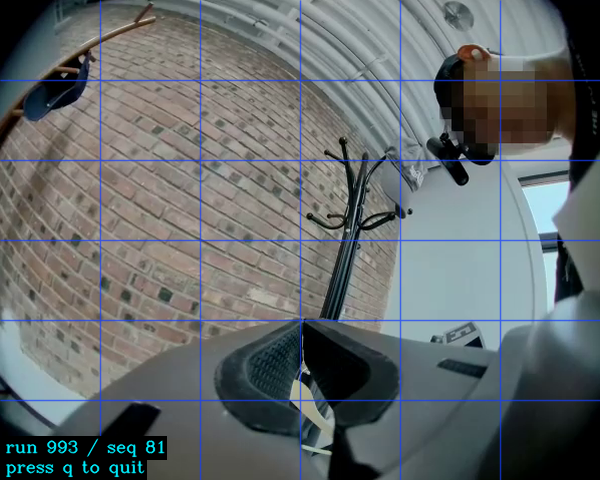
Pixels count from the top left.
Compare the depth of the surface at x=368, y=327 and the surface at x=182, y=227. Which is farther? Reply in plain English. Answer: As for the surface at x=368, y=327 and the surface at x=182, y=227, the farther away is the surface at x=368, y=327.
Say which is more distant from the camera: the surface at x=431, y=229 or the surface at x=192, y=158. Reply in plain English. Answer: Looking at the surface at x=431, y=229 and the surface at x=192, y=158, the one further back is the surface at x=431, y=229.
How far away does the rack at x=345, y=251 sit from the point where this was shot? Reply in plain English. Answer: The distance between the lens and the rack at x=345, y=251 is 405 mm.
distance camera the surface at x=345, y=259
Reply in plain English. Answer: Along the camera's viewing axis, the surface at x=345, y=259 is 399 mm out.
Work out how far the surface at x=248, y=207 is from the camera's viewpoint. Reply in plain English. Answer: The surface at x=248, y=207 is at a depth of 561 mm.
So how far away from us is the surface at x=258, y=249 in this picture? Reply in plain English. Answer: Along the camera's viewing axis, the surface at x=258, y=249 is 568 mm out.
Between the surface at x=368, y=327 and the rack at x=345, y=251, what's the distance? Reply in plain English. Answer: The straight-line distance between the surface at x=368, y=327 and the rack at x=345, y=251 is 873 mm.
